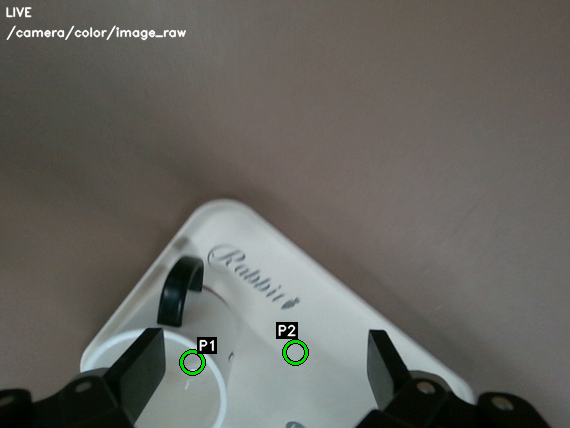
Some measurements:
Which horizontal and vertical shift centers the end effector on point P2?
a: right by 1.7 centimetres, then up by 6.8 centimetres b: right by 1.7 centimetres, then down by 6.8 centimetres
b: right by 1.7 centimetres, then down by 6.8 centimetres
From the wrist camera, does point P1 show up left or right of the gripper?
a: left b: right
a: left
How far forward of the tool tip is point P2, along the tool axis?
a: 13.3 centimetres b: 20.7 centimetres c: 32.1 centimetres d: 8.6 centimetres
a: 13.3 centimetres
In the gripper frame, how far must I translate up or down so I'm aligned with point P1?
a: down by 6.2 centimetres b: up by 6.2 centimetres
a: down by 6.2 centimetres
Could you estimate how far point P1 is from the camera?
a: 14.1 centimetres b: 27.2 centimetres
b: 27.2 centimetres
